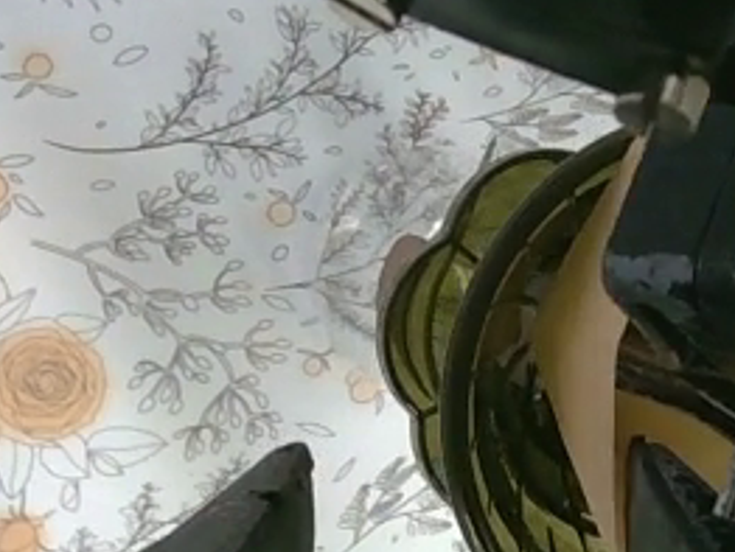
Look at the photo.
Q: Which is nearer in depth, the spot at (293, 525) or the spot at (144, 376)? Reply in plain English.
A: Of the spot at (293, 525) and the spot at (144, 376), the camera is closer to the spot at (293, 525).
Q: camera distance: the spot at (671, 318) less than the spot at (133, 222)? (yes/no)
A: yes
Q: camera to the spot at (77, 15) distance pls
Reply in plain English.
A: From the lens, the spot at (77, 15) is about 36.5 centimetres away.
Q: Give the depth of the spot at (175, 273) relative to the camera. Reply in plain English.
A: Looking through the camera, the spot at (175, 273) is about 37.9 centimetres away.
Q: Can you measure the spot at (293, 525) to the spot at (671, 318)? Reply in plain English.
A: Taking depth into account, the spot at (293, 525) and the spot at (671, 318) are 5.2 centimetres apart.
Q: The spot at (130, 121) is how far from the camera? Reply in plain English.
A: The spot at (130, 121) appears at a camera distance of 37.1 centimetres.
